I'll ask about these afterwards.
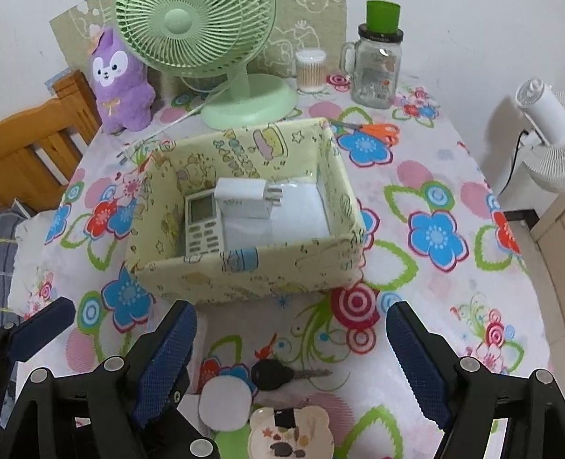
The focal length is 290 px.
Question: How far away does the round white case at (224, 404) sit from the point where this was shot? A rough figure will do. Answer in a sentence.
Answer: It's about 22 cm away.

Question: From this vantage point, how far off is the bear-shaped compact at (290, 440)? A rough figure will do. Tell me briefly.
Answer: 20 cm or so.

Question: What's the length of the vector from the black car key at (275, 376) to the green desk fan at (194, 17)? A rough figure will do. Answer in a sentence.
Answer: I'd say 38 cm.

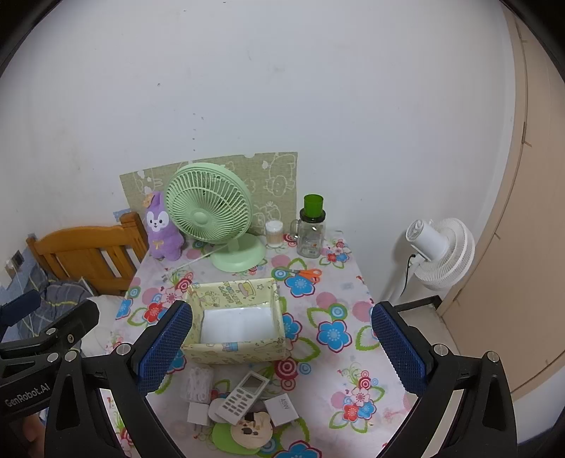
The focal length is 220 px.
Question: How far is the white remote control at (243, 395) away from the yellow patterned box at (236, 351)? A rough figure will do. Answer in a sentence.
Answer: It comes to 9 cm.

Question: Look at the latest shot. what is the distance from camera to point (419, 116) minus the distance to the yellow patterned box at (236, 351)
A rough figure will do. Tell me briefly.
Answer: Just about 19 cm.

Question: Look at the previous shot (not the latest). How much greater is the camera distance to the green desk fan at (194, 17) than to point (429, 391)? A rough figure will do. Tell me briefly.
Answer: Around 18 cm, I think.

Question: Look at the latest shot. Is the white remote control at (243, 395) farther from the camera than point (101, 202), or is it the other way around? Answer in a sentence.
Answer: The more distant is point (101, 202).

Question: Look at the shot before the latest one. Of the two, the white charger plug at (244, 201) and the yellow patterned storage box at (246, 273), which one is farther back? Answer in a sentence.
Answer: The white charger plug sits farther back.

